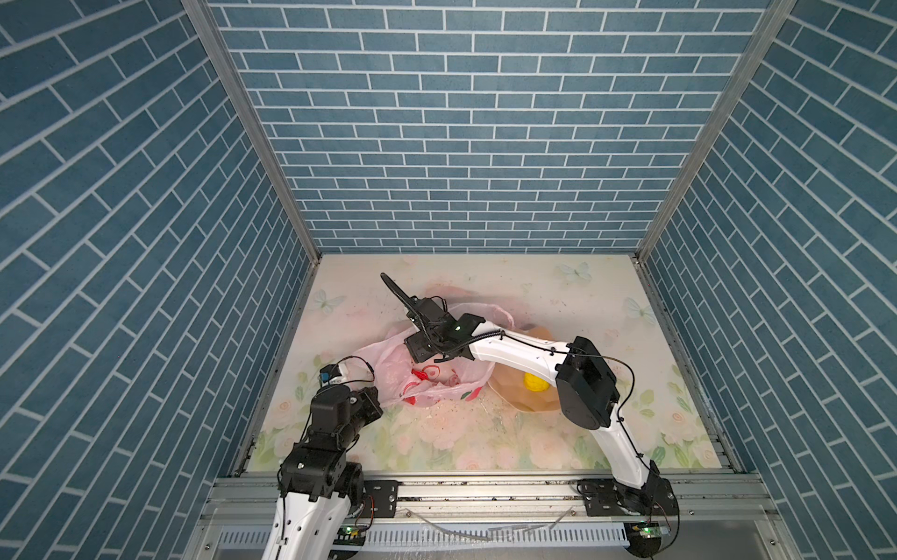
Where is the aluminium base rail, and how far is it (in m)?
(240, 499), 0.763 m
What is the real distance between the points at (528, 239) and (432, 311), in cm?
63.3
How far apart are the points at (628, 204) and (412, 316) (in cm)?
83.3
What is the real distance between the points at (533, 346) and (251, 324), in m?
0.75
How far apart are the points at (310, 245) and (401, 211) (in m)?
0.36
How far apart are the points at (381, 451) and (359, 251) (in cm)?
71.8
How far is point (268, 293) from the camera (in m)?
0.99
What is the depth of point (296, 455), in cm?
55.5
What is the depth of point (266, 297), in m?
0.97
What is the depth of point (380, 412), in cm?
70.4
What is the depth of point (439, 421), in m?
0.86
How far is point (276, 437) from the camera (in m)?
0.84
